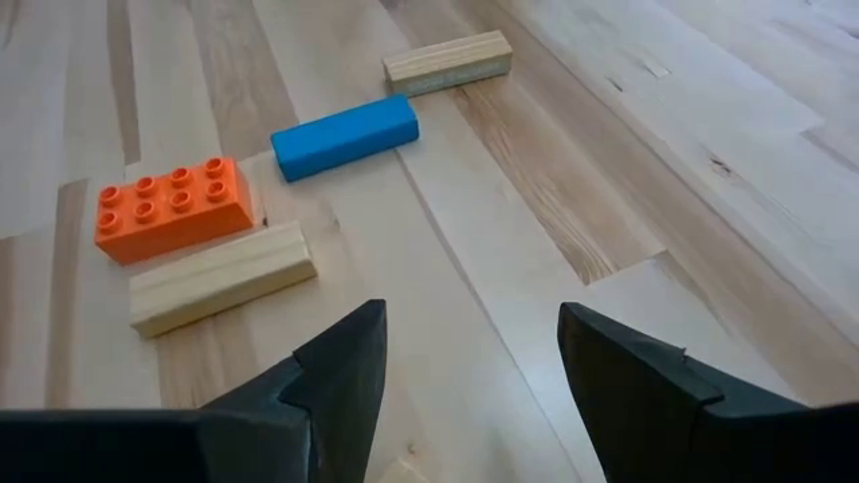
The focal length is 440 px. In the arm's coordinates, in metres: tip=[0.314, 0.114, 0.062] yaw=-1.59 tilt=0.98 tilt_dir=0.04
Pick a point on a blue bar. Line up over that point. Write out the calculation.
Blue bar: at (371, 128)
Spot straight below the gripper: (480, 396)
Gap right in the picture: about -0.051 m
Gap up in the picture: about 0.134 m
Picture right, in the arm's axes = (cos(yaw), sin(yaw)) = (cos(-1.59), sin(-1.59)) = (-0.019, -1.000)
Picture up, in the arm's axes = (-sin(yaw), cos(yaw)) = (1.000, -0.019)
Move = gap right * picture right + gap up * picture up = -0.051 * (-0.019, -1.000) + 0.134 * (1.000, -0.019) = (0.135, 0.048) m
New position = tip + move = (0.314, 0.114) + (0.135, 0.048) = (0.449, 0.162) m
Distance to move = sqrt(0.135^2 + 0.048^2) = 0.143 m
Lined up before moving (within 0.02 m)? 0.143 >= 0.02, so no
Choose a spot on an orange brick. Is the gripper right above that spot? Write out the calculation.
Orange brick: at (175, 209)
Spot straight below the gripper: (480, 396)
Gap right in the picture: about -0.132 m
Gap up in the picture: about 0.076 m
Picture right, in the arm's axes = (cos(yaw), sin(yaw)) = (cos(-1.59), sin(-1.59)) = (-0.019, -1.000)
Picture up, in the arm's axes = (-sin(yaw), cos(yaw)) = (1.000, -0.019)
Move = gap right * picture right + gap up * picture up = -0.132 * (-0.019, -1.000) + 0.076 * (1.000, -0.019) = (0.079, 0.131) m
New position = tip + move = (0.314, 0.114) + (0.079, 0.131) = (0.393, 0.245) m
Distance to move = sqrt(0.079^2 + 0.131^2) = 0.153 m
Lined up (within 0.02 m)? 0.153 >= 0.02, so no
